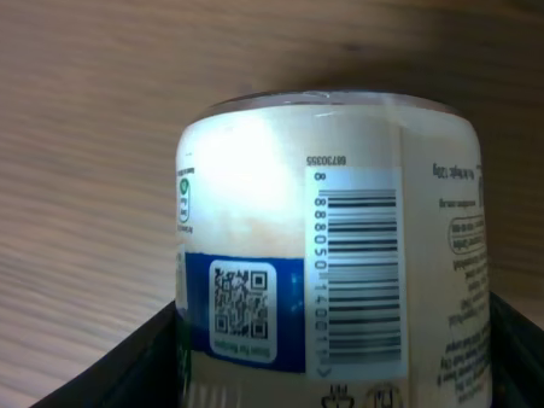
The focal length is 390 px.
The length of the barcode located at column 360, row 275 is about 3.0 cm.
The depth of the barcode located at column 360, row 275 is 6.5 cm.
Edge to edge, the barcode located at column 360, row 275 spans 1.5 cm.
